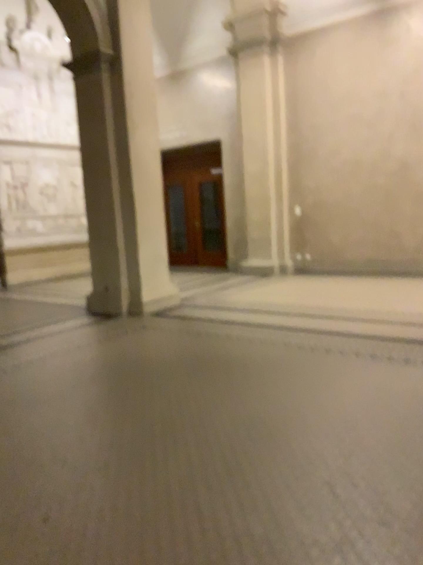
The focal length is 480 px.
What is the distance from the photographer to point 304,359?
368cm

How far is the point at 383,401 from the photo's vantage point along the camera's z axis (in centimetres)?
281

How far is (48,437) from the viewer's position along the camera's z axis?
263 centimetres

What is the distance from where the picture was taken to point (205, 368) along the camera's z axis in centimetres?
362

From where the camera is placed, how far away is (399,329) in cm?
429

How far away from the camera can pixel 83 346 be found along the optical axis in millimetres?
4473

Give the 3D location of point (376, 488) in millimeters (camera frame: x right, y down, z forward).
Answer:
(686, 871, 1974)

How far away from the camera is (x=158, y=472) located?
7.17 feet

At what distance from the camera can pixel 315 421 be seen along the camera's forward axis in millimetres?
2607

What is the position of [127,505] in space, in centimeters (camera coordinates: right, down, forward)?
(-34, 93, 195)

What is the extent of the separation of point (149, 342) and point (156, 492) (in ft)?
8.15

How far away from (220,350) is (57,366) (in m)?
1.35

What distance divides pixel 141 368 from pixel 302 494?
1989mm

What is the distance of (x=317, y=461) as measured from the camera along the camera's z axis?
86.5 inches

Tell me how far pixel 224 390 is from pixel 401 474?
1307 millimetres

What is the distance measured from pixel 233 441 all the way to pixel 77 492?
792 mm

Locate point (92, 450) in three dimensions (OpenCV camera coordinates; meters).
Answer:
(-0.60, 0.89, 2.44)
